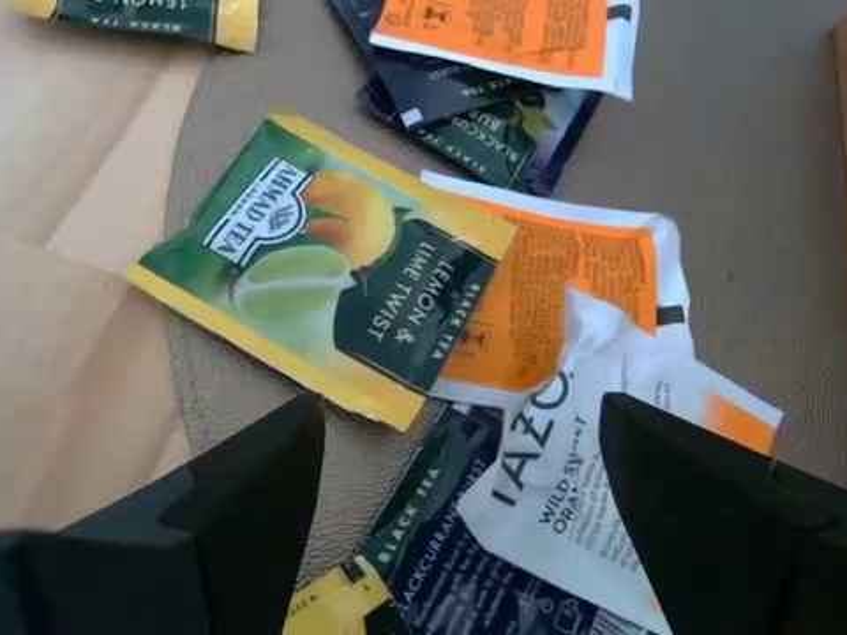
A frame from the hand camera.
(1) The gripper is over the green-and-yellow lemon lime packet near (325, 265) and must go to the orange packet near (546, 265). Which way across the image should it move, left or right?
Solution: right
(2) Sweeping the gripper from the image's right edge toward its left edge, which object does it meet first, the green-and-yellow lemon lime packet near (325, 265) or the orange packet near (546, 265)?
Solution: the orange packet
